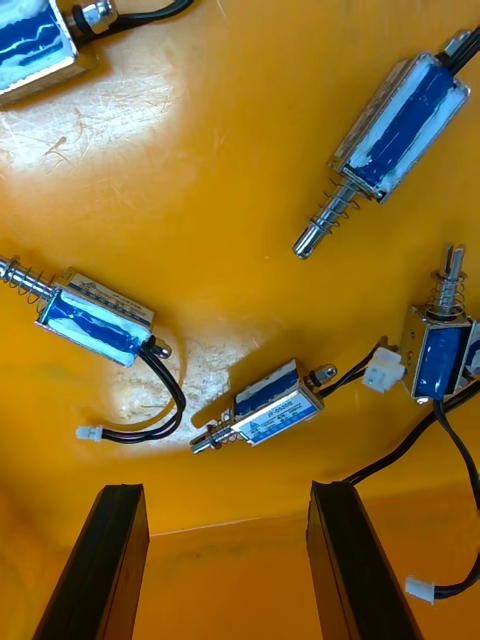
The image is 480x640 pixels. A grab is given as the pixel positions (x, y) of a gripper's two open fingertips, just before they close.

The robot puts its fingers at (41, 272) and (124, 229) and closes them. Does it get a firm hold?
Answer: No

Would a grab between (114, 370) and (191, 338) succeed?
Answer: Yes

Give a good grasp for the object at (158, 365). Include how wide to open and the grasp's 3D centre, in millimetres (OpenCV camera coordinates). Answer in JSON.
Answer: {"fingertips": [[40, 354], [189, 268]], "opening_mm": 59, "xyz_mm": [-38, 1, 123]}

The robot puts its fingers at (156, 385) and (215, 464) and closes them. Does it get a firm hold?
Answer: No

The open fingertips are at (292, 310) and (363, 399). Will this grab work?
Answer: No

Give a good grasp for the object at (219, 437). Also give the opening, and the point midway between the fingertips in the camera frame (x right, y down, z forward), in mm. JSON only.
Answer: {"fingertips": [[225, 372], [285, 435]], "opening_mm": 37, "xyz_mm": [9, 34, 142]}

